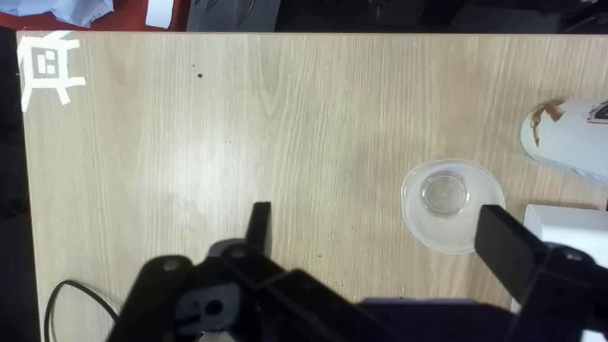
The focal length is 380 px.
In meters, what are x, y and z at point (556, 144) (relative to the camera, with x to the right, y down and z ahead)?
(0.212, -0.022, 0.317)

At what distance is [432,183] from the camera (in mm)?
433

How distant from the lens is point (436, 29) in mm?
1044

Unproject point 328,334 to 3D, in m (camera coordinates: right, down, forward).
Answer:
(0.005, 0.033, 0.078)

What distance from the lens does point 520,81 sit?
398 mm

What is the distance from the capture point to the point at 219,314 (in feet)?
0.377

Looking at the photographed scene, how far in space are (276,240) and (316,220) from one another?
0.061m

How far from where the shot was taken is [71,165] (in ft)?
1.759

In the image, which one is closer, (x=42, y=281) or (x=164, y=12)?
(x=42, y=281)

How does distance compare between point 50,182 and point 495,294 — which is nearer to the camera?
point 495,294

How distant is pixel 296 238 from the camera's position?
0.487 m

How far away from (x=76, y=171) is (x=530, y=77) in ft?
1.920

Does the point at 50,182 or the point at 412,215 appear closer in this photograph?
the point at 412,215

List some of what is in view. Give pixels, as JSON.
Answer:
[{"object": "black cable", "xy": [82, 288]}]

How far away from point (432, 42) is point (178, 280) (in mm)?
395

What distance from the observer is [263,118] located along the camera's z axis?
46.9cm

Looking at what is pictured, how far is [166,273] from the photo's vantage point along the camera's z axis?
0.334 feet
